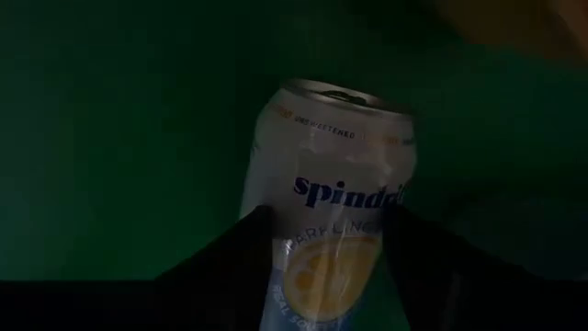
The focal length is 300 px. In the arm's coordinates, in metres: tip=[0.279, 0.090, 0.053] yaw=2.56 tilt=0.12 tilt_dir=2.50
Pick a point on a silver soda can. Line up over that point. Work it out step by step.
Silver soda can: pixel (333, 153)
Where the gripper would land: (323, 220)
Gap right in the picture ≈ 0.001 m
Gap up in the picture ≈ 0.027 m
Picture right, in the arm's axes = (cos(yaw), sin(yaw)) = (cos(2.56), sin(2.56)) = (-0.836, 0.549)
Picture up, in the arm's axes = (-sin(yaw), cos(yaw)) = (-0.549, -0.836)
Move = gap right * picture right + gap up * picture up = 0.001 * (-0.836, 0.549) + 0.027 * (-0.549, -0.836) = (-0.016, -0.022) m
Goal = tip + move = (0.279, 0.090) + (-0.016, -0.022) = (0.263, 0.068) m
Distance to move = sqrt((-0.016)^2 + (-0.022)^2) = 0.027 m
Lined up already (within 0.02 m)? 0.027 >= 0.02, so no
